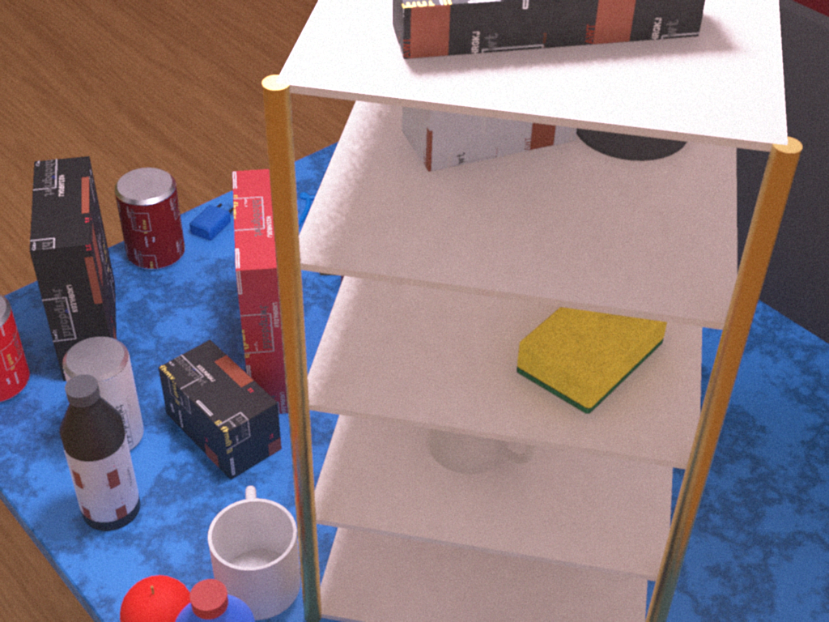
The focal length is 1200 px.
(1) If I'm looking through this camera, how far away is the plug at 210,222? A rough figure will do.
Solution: 1.5 metres.
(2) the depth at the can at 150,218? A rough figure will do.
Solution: Roughly 1.4 metres.
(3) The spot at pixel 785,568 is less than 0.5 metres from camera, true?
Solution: Nope
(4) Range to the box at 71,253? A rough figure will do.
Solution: Somewhere near 1.2 metres.
